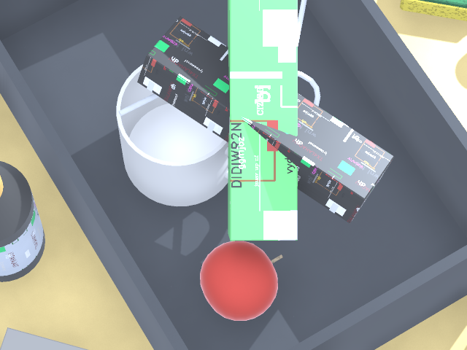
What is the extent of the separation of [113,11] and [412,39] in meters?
0.24

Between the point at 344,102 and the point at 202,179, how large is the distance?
5.83 inches

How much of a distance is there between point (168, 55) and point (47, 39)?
0.19 metres

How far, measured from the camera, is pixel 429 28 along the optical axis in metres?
1.32

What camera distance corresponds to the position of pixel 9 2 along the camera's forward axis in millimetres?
1263

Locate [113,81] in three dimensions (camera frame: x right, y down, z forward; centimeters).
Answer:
(-9.6, -7.5, 129.5)

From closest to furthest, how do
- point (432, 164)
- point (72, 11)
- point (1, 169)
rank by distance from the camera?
point (1, 169), point (432, 164), point (72, 11)

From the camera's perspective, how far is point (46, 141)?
1.16m

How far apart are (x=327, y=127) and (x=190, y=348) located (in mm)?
202

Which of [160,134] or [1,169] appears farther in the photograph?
[160,134]

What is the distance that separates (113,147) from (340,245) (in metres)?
0.20

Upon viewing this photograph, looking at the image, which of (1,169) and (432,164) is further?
(432,164)

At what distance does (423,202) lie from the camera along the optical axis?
1258mm

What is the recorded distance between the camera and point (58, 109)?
1.29 m

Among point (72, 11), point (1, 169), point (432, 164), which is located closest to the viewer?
point (1, 169)

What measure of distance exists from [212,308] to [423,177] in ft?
0.66

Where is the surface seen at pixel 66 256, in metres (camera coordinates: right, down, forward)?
(-0.128, 0.063, 1.244)

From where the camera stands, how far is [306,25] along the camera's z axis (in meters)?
1.31

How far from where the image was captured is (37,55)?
1303 mm

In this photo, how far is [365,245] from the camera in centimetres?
124.5

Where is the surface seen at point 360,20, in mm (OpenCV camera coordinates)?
(96, -116, 1216)

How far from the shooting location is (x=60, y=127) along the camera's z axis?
1.28 metres
